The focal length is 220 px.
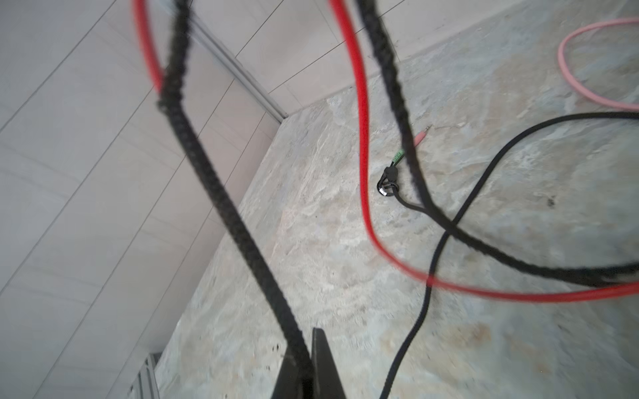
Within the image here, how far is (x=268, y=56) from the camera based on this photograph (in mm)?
576

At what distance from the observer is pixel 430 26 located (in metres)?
0.382

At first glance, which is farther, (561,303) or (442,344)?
(442,344)

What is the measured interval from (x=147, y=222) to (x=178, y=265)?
12.9 cm

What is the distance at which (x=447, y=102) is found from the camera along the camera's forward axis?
300 millimetres

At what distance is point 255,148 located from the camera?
716mm

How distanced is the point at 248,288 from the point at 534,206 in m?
0.397

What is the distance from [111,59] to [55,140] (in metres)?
0.202

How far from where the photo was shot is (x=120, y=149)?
1.687ft

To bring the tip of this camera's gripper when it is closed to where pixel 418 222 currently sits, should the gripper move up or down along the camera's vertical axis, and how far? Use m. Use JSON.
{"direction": "up", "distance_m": 0.042}

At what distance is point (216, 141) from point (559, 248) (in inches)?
27.11

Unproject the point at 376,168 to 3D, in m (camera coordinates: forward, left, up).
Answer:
(0.334, -0.102, 0.064)

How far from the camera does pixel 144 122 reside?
53.9 centimetres

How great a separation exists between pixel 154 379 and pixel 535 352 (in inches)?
25.78

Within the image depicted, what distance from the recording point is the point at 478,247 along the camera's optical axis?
196 mm

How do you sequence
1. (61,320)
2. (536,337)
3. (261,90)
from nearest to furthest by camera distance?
(536,337) → (61,320) → (261,90)

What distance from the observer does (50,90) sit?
445mm

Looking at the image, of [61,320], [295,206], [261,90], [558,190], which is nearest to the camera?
[558,190]

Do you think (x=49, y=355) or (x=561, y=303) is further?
(x=49, y=355)

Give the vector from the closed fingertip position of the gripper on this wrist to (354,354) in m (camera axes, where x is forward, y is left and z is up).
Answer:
(0.137, -0.049, -0.084)

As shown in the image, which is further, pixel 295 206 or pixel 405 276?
pixel 295 206

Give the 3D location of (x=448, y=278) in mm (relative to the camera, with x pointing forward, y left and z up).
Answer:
(206, -129, -55)

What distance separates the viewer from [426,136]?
29.7 cm

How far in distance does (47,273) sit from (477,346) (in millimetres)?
713

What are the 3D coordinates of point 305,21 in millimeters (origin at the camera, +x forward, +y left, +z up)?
(464, 6, 374)

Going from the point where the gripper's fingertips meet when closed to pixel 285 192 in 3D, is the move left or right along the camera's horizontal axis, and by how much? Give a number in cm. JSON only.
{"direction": "left", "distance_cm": 4.7}

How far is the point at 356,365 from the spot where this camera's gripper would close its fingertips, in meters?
0.167
